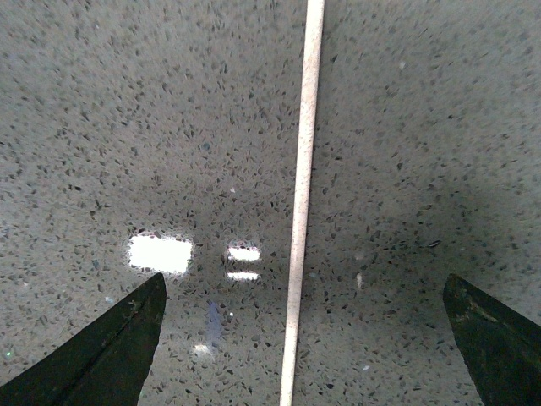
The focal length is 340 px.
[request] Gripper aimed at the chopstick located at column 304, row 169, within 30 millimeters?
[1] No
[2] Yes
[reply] 2
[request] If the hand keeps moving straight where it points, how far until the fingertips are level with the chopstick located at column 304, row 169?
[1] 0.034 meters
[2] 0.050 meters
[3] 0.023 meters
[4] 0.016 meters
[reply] 2
